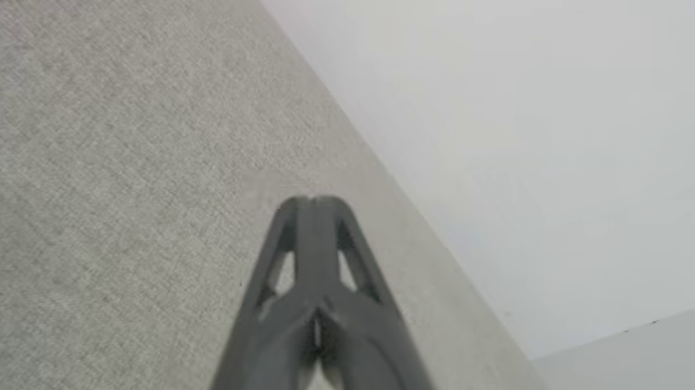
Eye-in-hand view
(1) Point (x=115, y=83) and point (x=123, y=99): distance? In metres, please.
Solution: 0.007 metres
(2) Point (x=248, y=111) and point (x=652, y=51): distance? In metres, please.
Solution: 0.460 metres
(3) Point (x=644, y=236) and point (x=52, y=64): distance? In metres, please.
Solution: 0.723 metres
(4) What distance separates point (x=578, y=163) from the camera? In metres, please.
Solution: 0.685 metres
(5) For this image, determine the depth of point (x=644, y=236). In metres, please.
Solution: 0.750 metres
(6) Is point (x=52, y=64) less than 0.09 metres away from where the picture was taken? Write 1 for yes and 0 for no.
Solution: 0
